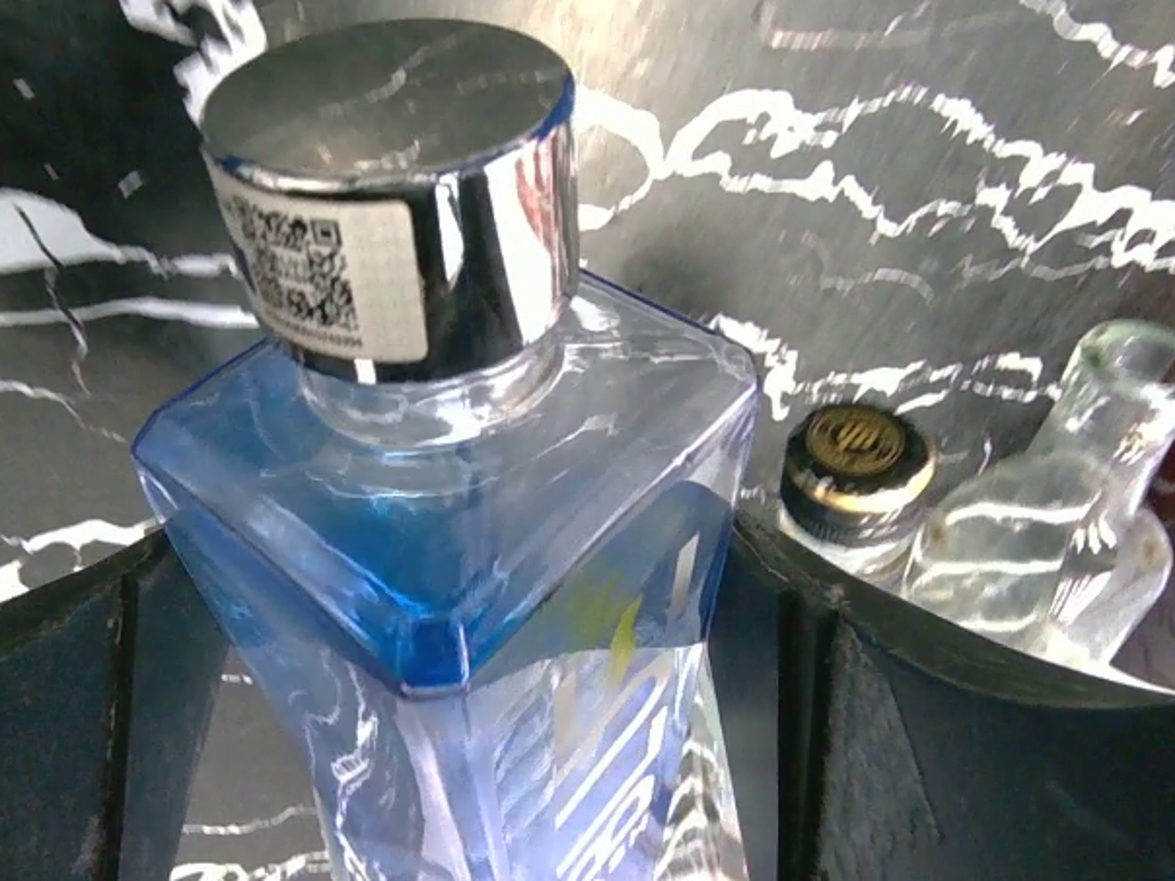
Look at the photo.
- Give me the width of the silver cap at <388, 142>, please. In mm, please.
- 31 millimetres.
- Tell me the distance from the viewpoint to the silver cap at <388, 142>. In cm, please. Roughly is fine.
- 7 centimetres.
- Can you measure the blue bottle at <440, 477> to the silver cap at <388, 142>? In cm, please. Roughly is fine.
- 3 centimetres.
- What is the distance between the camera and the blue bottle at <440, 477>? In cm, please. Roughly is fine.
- 9 centimetres.
